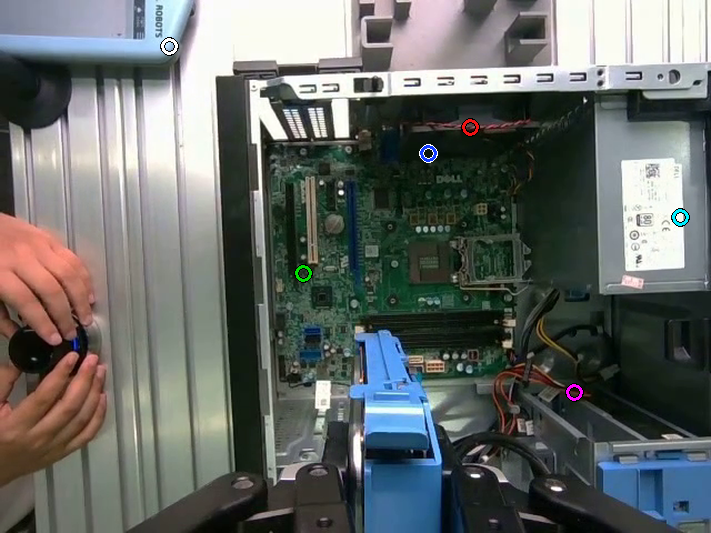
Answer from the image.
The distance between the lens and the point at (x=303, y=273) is 444 millimeters.
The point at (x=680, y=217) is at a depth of 305 millimeters.
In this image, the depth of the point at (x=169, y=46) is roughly 421 millimeters.
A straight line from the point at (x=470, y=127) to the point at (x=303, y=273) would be 221 millimeters long.
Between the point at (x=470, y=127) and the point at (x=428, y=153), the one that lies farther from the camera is the point at (x=428, y=153).
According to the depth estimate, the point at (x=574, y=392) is 406 millimeters from the camera.
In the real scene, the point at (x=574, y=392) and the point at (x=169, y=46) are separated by 508 millimeters, point to point.
